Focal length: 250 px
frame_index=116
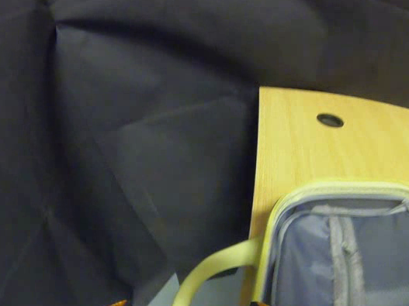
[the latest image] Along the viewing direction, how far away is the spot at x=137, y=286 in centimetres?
74.2
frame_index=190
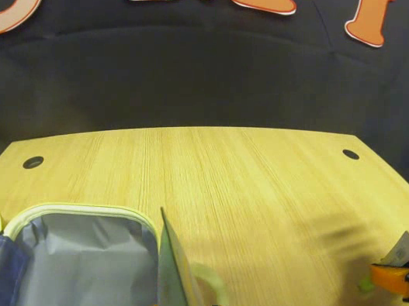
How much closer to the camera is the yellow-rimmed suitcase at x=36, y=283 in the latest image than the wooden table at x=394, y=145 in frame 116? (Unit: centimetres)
11.8
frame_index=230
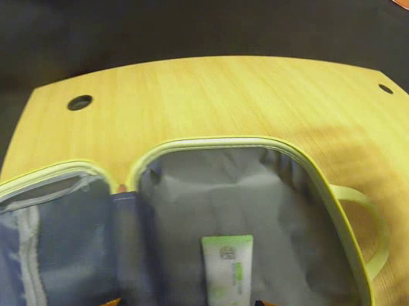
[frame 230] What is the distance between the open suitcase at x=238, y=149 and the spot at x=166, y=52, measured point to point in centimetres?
40.0
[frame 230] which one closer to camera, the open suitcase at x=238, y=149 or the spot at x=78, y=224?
spot at x=78, y=224
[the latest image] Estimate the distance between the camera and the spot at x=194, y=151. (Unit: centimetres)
31.1
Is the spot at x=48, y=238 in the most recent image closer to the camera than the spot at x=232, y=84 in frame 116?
Yes.
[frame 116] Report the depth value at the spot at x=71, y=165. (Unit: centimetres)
46.9
